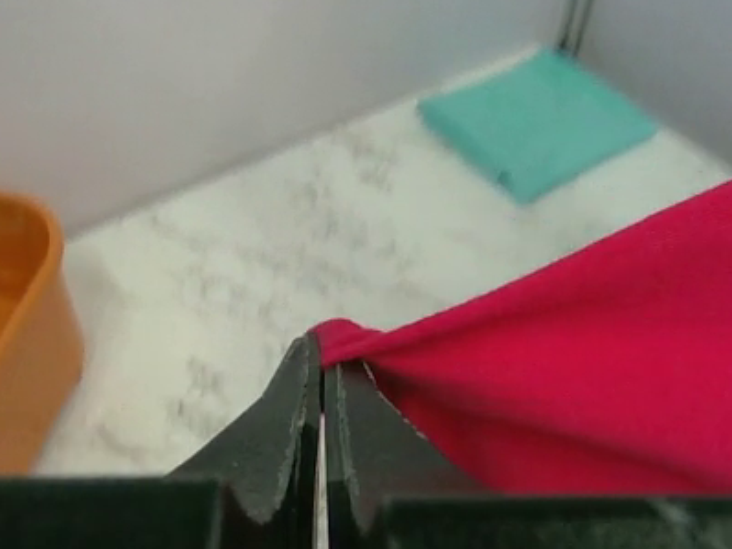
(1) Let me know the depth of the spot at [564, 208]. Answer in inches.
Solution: 32.9 inches
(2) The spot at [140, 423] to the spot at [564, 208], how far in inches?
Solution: 20.4 inches
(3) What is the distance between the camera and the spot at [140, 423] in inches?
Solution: 25.3 inches
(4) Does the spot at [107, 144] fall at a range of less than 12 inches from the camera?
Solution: No
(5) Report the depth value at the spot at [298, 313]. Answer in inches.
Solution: 28.7 inches
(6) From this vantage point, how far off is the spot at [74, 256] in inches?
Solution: 30.3 inches
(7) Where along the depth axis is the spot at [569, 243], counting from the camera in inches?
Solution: 31.5 inches
